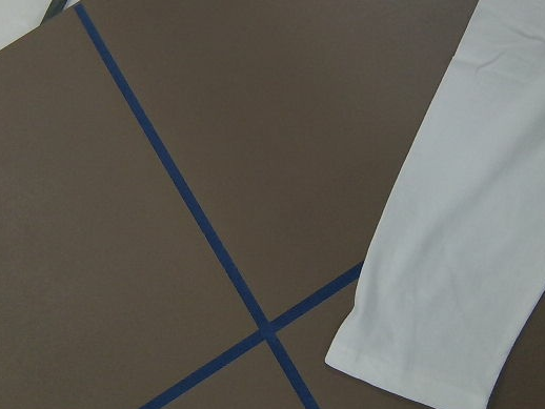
How far is the spot at pixel (x=16, y=141) from where the picture was taken, in cm? Roughly is fine. Number only. -> 50
What distance separates the spot at pixel (x=109, y=198) from the spot at pixel (x=455, y=323), in cm? Roughly is fine. Number only. -> 33
distance camera the spot at pixel (x=435, y=377)
(Unit: cm) Roughly is fine. Number only. -> 39
depth from camera for the spot at pixel (x=455, y=323)
(Unit: cm) Roughly is fine. Number only. -> 40
I'm wondering how far the spot at pixel (x=435, y=377) is from the spot at pixel (x=342, y=60). (Unit: cm) Roughly is fine. Number only. -> 30
Please tell me the depth of the spot at pixel (x=315, y=240) as seen from the camera. (Unit: cm) Roughly is fine. Number only. -> 43
Can you tell how far the spot at pixel (x=324, y=288) is from the camera, in cm? Roughly is fine. Number only. -> 42
Where along the depth axis is the spot at pixel (x=342, y=60), counting from the camera, in cm? Roughly is fine. Number only. -> 47
